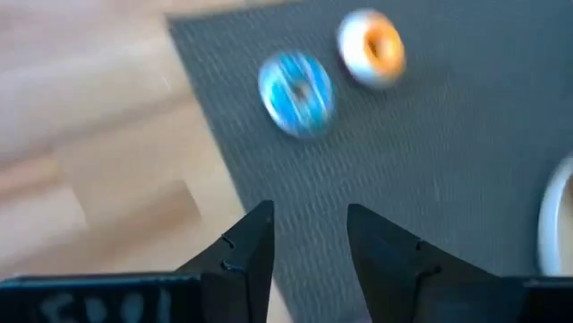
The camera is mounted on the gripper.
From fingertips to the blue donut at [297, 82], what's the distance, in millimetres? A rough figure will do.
The fingertips are 114 mm from the blue donut at [297, 82].
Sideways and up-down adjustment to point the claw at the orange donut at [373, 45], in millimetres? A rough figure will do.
55 mm right and 66 mm up should do it.
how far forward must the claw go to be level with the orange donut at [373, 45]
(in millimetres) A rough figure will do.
Approximately 145 mm.
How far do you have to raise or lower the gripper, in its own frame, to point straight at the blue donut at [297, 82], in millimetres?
In the gripper's own frame, the vertical correction needed to align with the blue donut at [297, 82] is 40 mm up.
